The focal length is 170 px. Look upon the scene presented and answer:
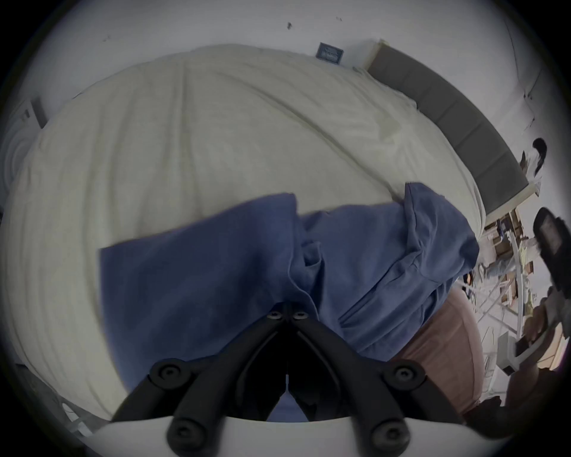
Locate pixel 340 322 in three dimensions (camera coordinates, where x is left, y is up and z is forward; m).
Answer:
(-0.048, -0.084, 0.131)

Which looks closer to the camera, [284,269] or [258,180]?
[284,269]

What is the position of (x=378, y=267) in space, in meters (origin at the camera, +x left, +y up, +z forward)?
(-0.095, -0.040, 0.156)

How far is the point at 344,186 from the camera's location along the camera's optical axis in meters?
0.198

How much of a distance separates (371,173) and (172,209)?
10.12 inches

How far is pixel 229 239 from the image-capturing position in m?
0.117

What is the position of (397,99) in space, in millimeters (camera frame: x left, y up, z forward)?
(-514, 600, 515)

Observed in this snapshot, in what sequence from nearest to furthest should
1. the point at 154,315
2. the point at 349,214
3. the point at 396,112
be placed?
the point at 154,315 → the point at 349,214 → the point at 396,112

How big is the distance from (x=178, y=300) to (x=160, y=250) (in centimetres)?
3.9

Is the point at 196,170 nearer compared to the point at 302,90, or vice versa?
the point at 196,170

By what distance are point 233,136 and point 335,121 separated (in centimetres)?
18.8

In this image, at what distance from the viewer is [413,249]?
170 millimetres

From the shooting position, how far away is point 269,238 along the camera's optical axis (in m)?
0.120

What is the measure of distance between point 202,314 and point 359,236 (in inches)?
6.16

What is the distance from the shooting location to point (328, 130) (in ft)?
0.779

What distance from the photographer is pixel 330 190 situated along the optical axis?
0.188m

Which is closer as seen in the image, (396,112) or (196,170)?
(196,170)

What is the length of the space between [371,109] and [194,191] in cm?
47.1

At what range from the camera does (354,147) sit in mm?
240

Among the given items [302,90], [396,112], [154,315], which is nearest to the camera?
[154,315]

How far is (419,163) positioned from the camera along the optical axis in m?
0.305

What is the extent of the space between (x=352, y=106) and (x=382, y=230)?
0.333 m

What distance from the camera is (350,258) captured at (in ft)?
0.486
